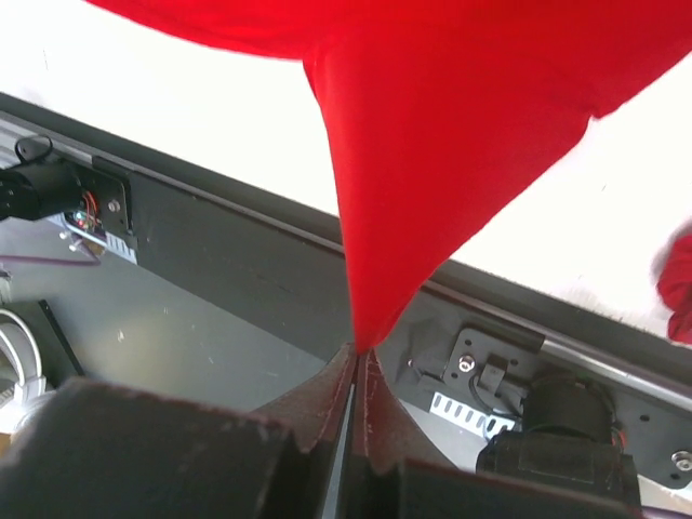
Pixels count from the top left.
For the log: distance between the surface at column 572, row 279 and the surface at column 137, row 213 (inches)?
It comes to 17.4 in.
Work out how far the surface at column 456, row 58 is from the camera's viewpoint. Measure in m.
The camera is 0.280 m from the surface at column 456, row 58.
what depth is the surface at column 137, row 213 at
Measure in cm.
Roughly 47.3 cm from the viewpoint.
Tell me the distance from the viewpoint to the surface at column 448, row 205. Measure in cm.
Approximately 33.3 cm.
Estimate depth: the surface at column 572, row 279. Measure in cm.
Approximately 32.9 cm.
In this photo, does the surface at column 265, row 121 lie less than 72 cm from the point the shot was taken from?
Yes.
